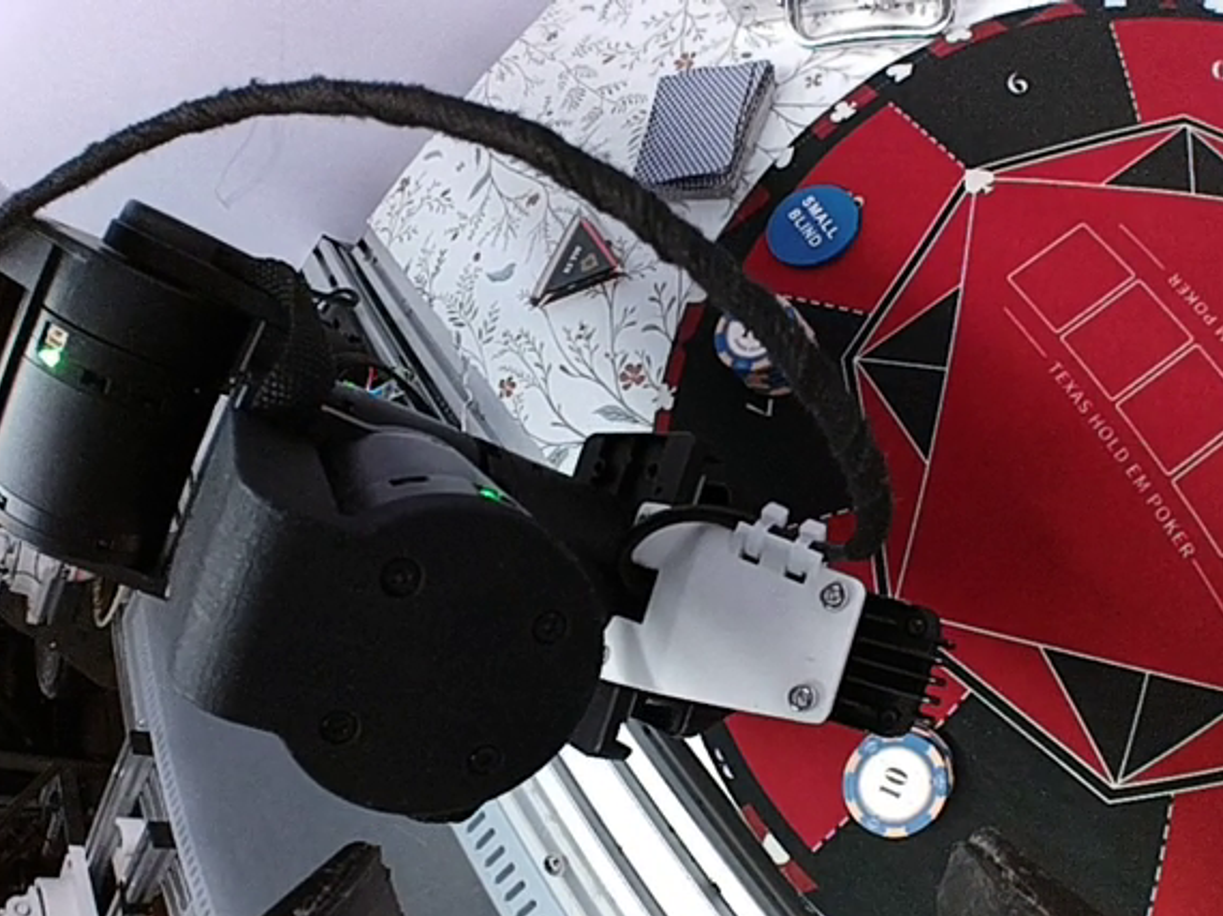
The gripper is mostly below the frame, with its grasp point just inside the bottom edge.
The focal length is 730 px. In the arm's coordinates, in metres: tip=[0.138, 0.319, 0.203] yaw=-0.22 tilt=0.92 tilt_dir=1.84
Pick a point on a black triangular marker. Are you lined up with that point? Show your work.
Black triangular marker: pixel (582, 262)
Where the gripper would land if lowered vertically: (940, 785)
Offset right in the image: about -0.162 m
Offset up in the image: about 0.294 m
Image right, in the arm's axes = (cos(yaw), sin(yaw)) = (cos(-0.22), sin(-0.22)) = (0.976, -0.218)
Image up, in the arm's axes = (-sin(yaw), cos(yaw)) = (0.218, 0.976)
Move = offset right * image right + offset up * image up = -0.162 * (0.976, -0.218) + 0.294 * (0.218, 0.976) = (-0.094, 0.322) m
Target = tip + move = (0.138, 0.319) + (-0.094, 0.322) = (0.044, 0.641) m
Length of the move = sqrt((-0.094)^2 + 0.322^2) = 0.335 m
Lined up (within 0.02 m)? 0.335 >= 0.02, so no
